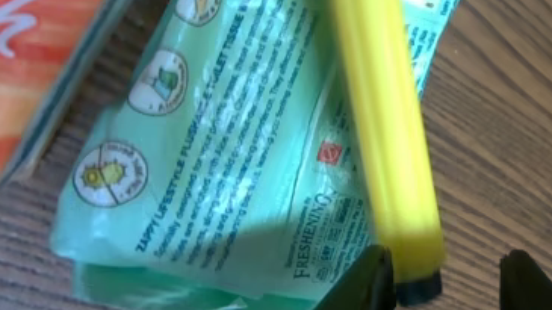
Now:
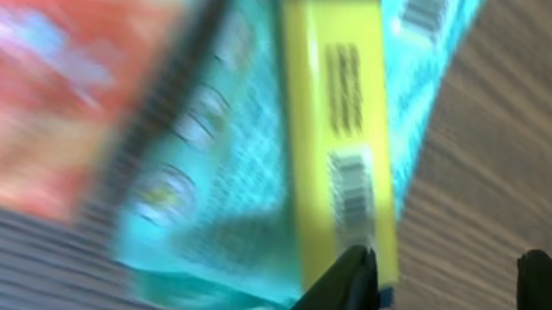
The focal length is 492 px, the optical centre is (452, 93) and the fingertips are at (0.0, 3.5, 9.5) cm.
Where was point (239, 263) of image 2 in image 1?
[209, 257]
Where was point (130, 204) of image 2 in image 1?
[73, 186]
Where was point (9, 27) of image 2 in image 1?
out of view
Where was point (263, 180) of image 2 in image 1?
[237, 160]
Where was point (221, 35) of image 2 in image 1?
out of view
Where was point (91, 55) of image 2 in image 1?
[18, 4]
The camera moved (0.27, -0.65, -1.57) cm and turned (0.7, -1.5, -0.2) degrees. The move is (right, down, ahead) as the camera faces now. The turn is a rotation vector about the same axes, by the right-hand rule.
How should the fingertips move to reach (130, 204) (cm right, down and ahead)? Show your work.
Same point in image 1: (73, 186)
Lens distortion: small
With the camera's turn undone = (73, 186) rotated by (-0.7, 1.5, 0.2) degrees = (92, 189)
Parallax in x = 92 - 130 = -38 px
Pixels from centre = 92 - 452 = -360 px
Depth = (focal length * move right - pixels from centre * move ahead) / parallax = (492 * 0.27 - (-360) * (-1.57)) / (-38) = (132.84 - 565.2) / (-38) = -432.36 / (-38) = 11.4 cm
Right of the camera = (x - centre x) * depth / focal length = (130 - 452) * 11.4 / 492 = -7.5 cm
Down from the camera = (y - centre y) * depth / focal length = (204 - 93) * 11.4 / 492 = 2.6 cm
From the fingertips = (right, down, depth) - fingertips = (-7.5, 2.6, 11.4) - (0.0, 3.5, 9.5) = (-7.5, -0.9, 1.9) cm
Between the fingers? no
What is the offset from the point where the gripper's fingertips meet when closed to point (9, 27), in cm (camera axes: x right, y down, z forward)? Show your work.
Same point in image 1: out of view, so can't triangulate
Depth ~ 9.6 cm
Right of the camera = (x - centre x) * depth / focal length = (9 - 452) * 9.6 / 492 = -8.6 cm
Down from the camera = (y - centre y) * depth / focal length = (27 - 93) * 9.6 / 492 = -1.3 cm
From the fingertips = (right, down, depth) - fingertips = (-8.6, -1.3, 9.6) - (0.0, 3.5, 9.5) = (-8.6, -4.8, 0.1) cm
Between the fingers? no
